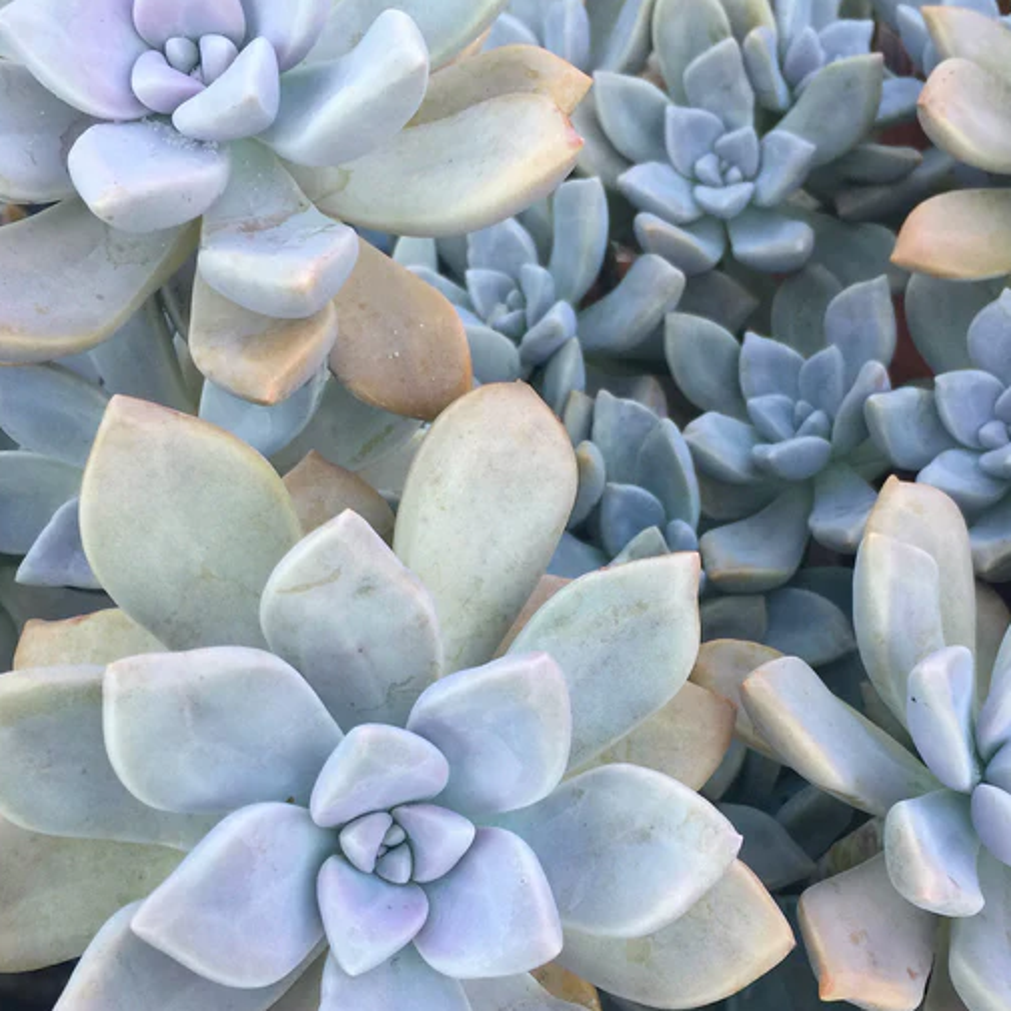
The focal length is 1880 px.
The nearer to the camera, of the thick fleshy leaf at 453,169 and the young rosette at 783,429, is the thick fleshy leaf.
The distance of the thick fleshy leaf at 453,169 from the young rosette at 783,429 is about 93 mm.
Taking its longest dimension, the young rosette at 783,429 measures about 55 mm.
